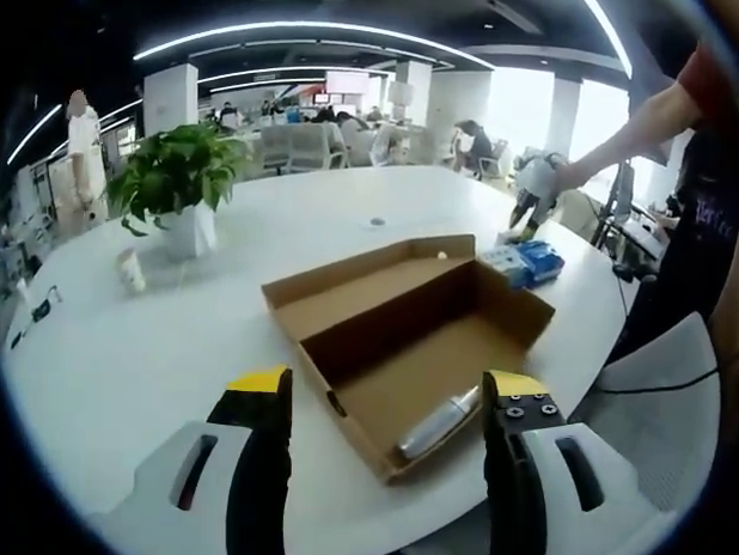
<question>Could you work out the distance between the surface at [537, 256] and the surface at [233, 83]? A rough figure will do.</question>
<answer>703 cm</answer>
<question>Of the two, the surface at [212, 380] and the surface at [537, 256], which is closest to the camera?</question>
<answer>The surface at [212, 380] is nearer.</answer>
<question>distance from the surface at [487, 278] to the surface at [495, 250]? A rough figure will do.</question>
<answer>Around 11 cm, point to point.</answer>
